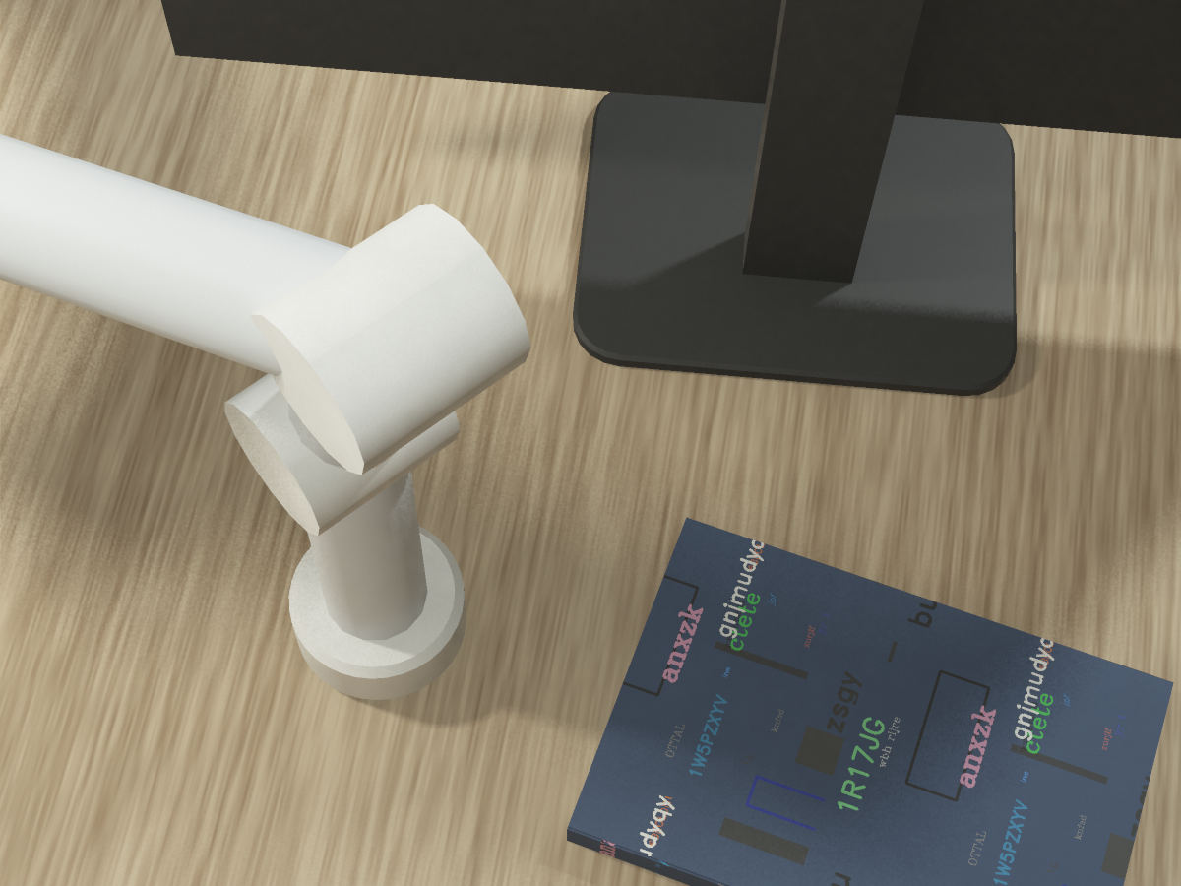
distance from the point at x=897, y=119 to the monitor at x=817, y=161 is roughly 15.2 cm
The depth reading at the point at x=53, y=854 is 87.1 cm.
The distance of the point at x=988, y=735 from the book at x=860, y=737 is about 5.7 cm.
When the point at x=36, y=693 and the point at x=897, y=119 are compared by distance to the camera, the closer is the point at x=36, y=693.
